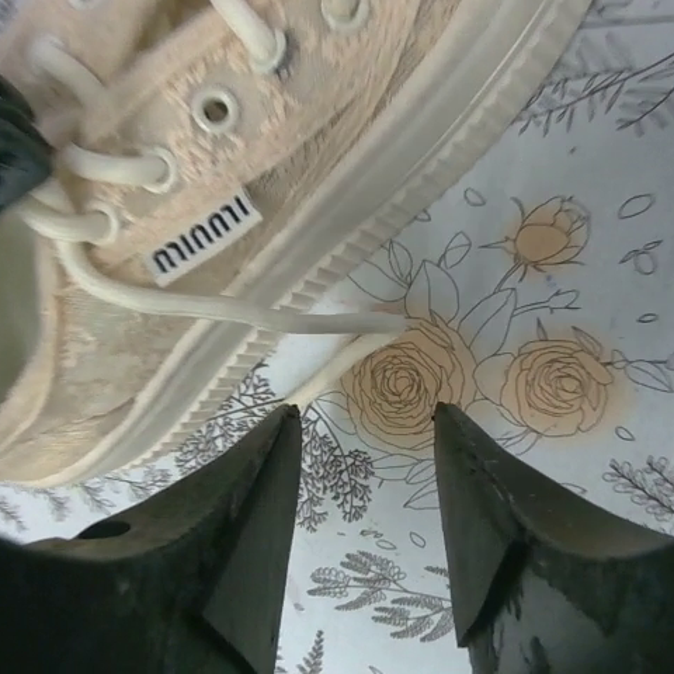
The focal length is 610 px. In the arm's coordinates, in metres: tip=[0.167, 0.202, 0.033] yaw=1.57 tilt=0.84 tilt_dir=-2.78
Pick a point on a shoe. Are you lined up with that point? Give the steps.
Shoe: at (261, 125)
Going straight down, the gripper lands at: (401, 398)
Gap right in the picture ≈ -0.008 m
Gap up in the picture ≈ 0.064 m
Picture right, in the arm's axes = (cos(yaw), sin(yaw)) = (cos(1.57), sin(1.57)) = (0.001, 1.000)
Picture up, in the arm's axes = (-sin(yaw), cos(yaw)) = (-1.000, 0.001)
Move = gap right * picture right + gap up * picture up = -0.008 * (0.001, 1.000) + 0.064 * (-1.000, 0.001) = (-0.064, -0.008) m
Goal = tip + move = (0.167, 0.202) + (-0.064, -0.008) = (0.103, 0.194) m
Length of the move = sqrt((-0.064)^2 + (-0.008)^2) = 0.064 m
Lined up (within 0.02 m)? 0.064 >= 0.02, so no
